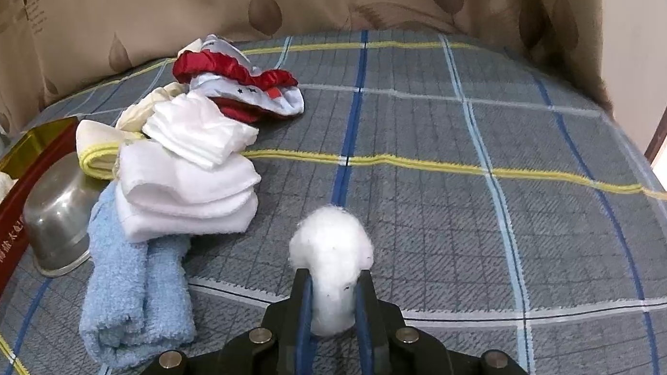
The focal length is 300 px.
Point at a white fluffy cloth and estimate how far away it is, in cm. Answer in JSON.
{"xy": [329, 243], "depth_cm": 11.3}
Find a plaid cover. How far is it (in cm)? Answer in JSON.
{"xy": [522, 228], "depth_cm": 15.2}
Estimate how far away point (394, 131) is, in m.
0.23
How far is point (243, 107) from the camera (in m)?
0.20
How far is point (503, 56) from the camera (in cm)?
30.9
